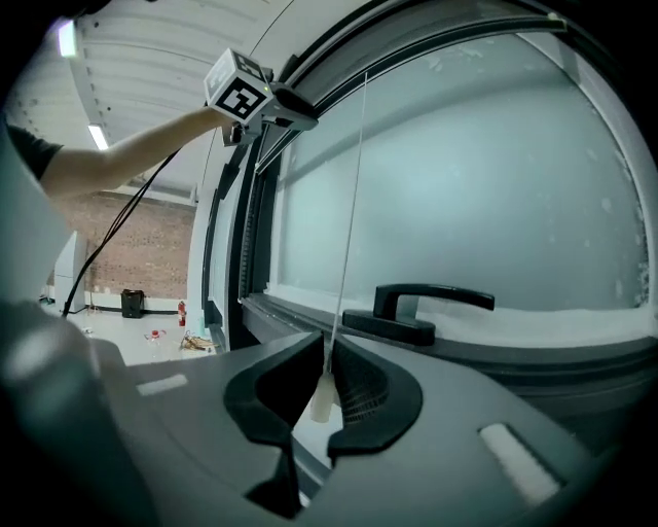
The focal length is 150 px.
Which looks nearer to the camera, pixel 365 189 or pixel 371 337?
pixel 371 337

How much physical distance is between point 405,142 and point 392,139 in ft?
0.102

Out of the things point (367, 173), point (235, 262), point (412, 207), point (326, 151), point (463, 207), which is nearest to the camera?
point (463, 207)

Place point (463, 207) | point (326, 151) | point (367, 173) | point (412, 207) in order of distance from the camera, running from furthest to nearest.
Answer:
point (326, 151), point (367, 173), point (412, 207), point (463, 207)

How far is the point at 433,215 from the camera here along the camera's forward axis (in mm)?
195

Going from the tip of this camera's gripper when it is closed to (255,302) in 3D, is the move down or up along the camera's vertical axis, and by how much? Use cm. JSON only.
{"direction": "down", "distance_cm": 8.2}

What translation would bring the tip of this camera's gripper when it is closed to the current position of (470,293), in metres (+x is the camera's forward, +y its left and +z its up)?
(0.015, -0.149, 0.016)

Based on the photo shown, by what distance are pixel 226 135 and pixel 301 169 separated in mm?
267

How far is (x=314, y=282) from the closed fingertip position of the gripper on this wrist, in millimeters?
258

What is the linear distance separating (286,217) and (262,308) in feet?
0.950

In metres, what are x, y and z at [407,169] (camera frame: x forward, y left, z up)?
(0.224, -0.133, 0.146)

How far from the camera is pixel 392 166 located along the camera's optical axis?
24.4 centimetres

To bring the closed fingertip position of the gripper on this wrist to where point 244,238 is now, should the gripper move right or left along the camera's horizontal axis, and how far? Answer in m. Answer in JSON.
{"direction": "left", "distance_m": 0.303}

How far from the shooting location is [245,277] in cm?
53.1

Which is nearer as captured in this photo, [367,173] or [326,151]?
[367,173]

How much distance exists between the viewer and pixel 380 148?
0.261 metres

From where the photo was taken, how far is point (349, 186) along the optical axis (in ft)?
1.025

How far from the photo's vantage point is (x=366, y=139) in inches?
11.28

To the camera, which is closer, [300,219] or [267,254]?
[300,219]

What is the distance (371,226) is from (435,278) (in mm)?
135

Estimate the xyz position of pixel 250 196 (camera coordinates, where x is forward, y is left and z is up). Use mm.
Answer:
(540, 298, 232)

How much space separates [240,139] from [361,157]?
24.3 cm

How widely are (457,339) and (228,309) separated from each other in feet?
2.173

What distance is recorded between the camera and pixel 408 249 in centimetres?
21.8

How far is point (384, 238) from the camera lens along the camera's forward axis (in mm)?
249

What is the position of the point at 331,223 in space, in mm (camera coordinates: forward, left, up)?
(340, -8, 72)

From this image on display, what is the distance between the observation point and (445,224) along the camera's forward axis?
0.598 ft
